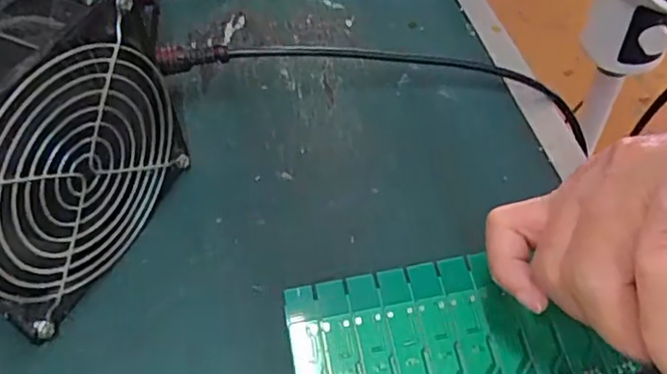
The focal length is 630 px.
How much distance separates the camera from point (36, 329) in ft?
0.928

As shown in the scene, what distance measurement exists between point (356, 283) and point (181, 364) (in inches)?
3.28

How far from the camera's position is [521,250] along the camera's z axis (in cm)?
24.0

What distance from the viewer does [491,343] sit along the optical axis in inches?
10.72

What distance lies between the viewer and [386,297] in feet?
0.929

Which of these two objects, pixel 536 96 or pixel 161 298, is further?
pixel 536 96

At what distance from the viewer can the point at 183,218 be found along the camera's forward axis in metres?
0.325

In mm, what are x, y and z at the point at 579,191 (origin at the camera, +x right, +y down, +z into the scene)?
(86, 1, 224)

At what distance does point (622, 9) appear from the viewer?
2.339 ft

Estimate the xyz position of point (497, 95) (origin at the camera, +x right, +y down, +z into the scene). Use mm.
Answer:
(96, -54, 368)

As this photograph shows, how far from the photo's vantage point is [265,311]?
292mm

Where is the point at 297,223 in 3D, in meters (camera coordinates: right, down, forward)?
(-0.018, 0.018, 0.323)

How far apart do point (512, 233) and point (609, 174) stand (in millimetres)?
43

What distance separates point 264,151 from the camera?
0.349 m

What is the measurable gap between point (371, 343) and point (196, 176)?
132 millimetres

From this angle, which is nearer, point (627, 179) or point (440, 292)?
point (627, 179)

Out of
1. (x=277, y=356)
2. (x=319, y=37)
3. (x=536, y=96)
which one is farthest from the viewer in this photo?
(x=319, y=37)

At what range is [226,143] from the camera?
35.7 centimetres

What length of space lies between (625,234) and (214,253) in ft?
0.616

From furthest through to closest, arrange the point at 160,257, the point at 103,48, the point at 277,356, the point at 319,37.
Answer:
1. the point at 319,37
2. the point at 160,257
3. the point at 277,356
4. the point at 103,48

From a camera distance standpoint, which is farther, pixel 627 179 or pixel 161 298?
pixel 161 298

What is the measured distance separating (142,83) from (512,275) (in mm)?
176

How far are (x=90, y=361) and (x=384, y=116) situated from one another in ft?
0.645
